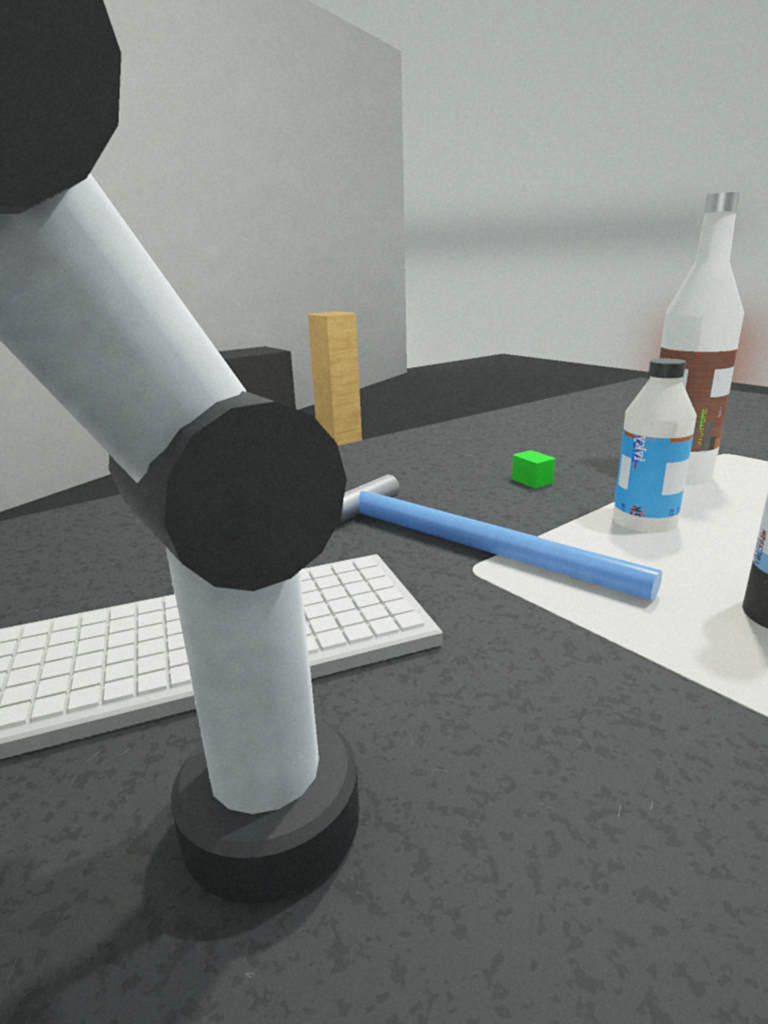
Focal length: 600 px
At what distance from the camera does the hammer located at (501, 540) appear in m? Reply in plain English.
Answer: Close to 0.525 meters.
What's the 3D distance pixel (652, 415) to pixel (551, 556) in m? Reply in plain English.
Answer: roughly 0.166 meters
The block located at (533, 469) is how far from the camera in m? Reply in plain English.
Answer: The block located at (533, 469) sits about 0.694 meters away.
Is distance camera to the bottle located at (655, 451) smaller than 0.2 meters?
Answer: No
